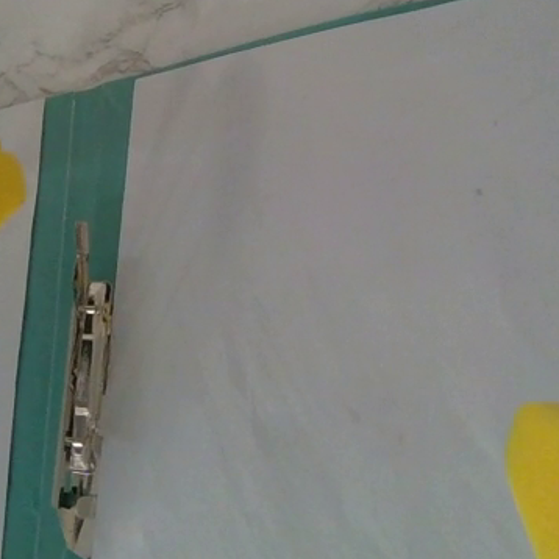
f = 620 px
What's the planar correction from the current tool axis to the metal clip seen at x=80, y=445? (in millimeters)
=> 57 to the left and 127 down
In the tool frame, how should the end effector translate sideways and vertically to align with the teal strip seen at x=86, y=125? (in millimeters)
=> 64 to the left and 22 down
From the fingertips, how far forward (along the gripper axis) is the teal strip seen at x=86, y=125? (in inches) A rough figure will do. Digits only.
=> 8
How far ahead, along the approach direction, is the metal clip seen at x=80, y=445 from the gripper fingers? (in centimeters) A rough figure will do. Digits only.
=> 12
